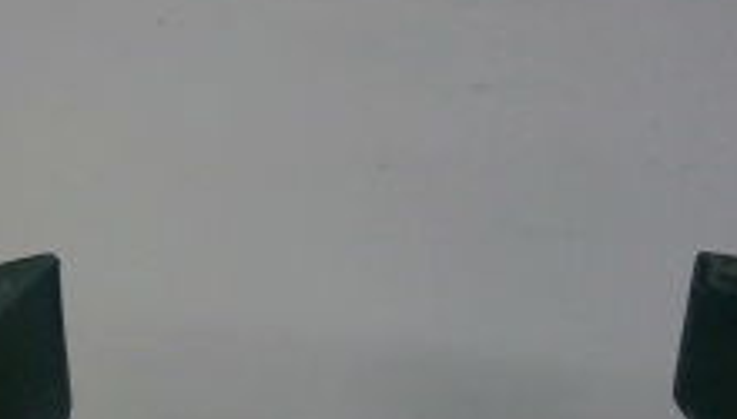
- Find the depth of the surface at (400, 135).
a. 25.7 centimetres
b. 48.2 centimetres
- a. 25.7 centimetres
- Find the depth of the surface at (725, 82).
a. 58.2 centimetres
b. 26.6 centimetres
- b. 26.6 centimetres
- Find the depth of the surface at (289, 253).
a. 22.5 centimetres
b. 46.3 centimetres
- a. 22.5 centimetres
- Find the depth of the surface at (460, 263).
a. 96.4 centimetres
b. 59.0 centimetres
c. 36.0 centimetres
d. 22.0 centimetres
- d. 22.0 centimetres
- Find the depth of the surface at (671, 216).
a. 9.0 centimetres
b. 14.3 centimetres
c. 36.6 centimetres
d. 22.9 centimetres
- d. 22.9 centimetres
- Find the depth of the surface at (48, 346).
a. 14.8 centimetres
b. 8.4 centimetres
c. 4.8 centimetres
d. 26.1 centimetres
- b. 8.4 centimetres
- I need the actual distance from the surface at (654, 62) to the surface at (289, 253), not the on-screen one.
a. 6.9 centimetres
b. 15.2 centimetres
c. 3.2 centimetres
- b. 15.2 centimetres
